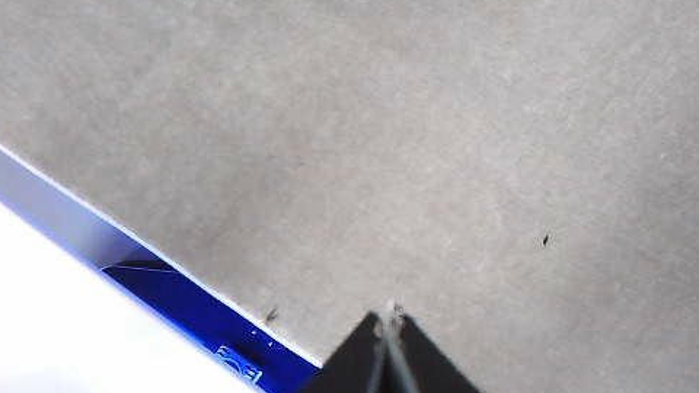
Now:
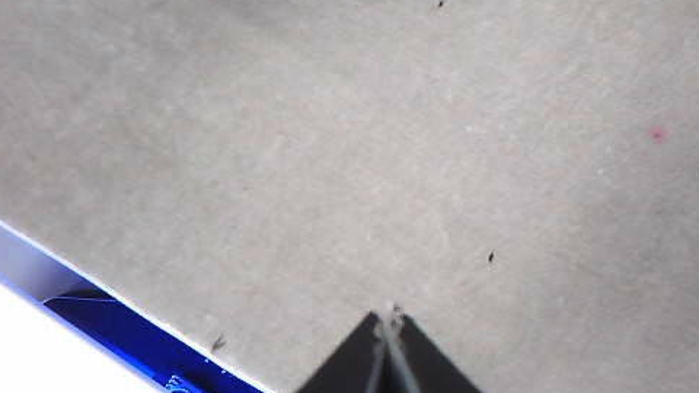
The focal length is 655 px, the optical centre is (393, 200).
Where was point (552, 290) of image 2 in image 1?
[608, 275]
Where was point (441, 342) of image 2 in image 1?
[492, 324]
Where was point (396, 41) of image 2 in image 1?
[455, 18]
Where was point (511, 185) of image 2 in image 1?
[569, 167]
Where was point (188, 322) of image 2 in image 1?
[243, 293]
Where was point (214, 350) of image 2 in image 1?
[268, 321]
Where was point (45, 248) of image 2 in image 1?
[106, 216]
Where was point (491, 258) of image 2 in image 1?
[546, 241]
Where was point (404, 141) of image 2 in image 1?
[459, 120]
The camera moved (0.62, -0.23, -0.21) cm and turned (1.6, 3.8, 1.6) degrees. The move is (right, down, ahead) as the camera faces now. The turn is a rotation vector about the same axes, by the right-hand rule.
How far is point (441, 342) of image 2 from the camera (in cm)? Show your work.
Match in image 1: (492, 324)
Lens distortion: small
With the camera's turn undone = (492, 324) rotated by (-1.6, -3.8, -1.6) degrees = (452, 340)
Disparity in x = 452 - 441 = 11 px
Pixels from centre = 452 - 393 = 59 px
Depth = (focal length * move right - pixels from centre * move ahead) / disparity = (655 * 0.62 - 59 * (-0.21)) / 11 = (406.1 - (-12.39)) / 11 = 418.49 / 11 = 38.0 cm
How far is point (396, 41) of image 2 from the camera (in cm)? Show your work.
Match in image 1: (455, 18)
Lens distortion: small
With the camera's turn undone = (455, 18) rotated by (-1.6, -3.8, -1.6) degrees = (406, 37)
Disparity in x = 406 - 396 = 10 px
Pixels from centre = 406 - 393 = 13 px
Depth = (focal length * move right - pixels from centre * move ahead) / disparity = (655 * 0.62 - 13 * (-0.21)) / 10 = (406.1 - (-2.73)) / 10 = 408.83 / 10 = 40.9 cm
